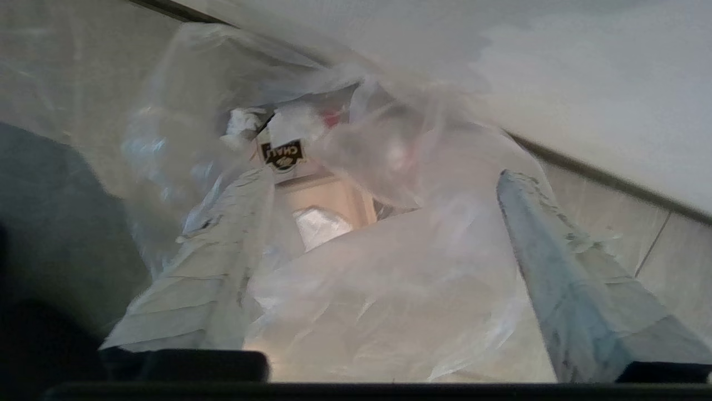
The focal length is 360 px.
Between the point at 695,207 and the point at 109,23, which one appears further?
the point at 695,207

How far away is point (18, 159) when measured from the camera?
0.425m

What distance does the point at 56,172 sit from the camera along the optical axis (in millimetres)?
433

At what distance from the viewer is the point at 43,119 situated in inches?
16.50

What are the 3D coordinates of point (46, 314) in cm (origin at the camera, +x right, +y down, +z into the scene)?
(-40.7, 14.7, 46.9)

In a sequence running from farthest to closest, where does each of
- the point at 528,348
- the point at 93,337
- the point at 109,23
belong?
1. the point at 528,348
2. the point at 93,337
3. the point at 109,23

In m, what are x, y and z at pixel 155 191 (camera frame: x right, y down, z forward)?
(-0.253, -0.013, 0.451)

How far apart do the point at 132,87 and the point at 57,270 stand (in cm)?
25.6

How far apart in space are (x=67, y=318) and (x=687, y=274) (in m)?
0.933

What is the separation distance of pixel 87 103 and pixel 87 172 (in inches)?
3.22

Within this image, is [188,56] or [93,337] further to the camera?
[93,337]

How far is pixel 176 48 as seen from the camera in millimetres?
419

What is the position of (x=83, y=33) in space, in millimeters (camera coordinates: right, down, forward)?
(-310, -192, 405)

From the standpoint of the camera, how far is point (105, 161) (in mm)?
438

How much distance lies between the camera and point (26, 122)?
1.371ft

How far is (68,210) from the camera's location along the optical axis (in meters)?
0.445

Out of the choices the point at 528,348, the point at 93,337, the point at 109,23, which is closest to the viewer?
the point at 109,23

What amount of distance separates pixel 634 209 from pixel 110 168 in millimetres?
737

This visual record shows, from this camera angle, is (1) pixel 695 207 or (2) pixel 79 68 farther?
(1) pixel 695 207

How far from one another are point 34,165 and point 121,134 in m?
0.109

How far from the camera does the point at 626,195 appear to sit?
1.760 ft

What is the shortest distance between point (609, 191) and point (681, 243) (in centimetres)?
16.8

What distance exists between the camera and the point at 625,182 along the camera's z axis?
1.753 ft
